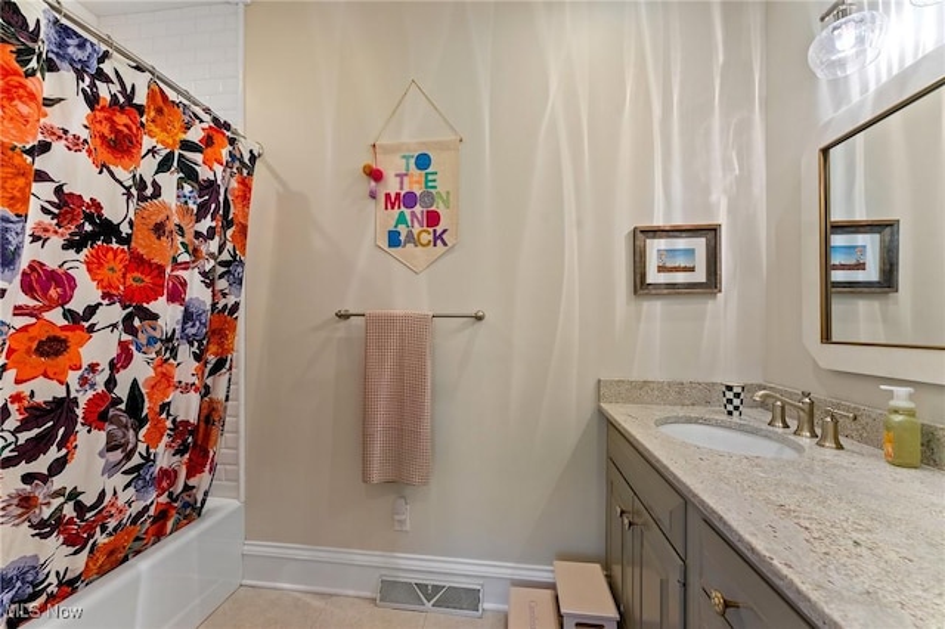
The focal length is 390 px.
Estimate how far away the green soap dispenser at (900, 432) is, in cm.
94.4
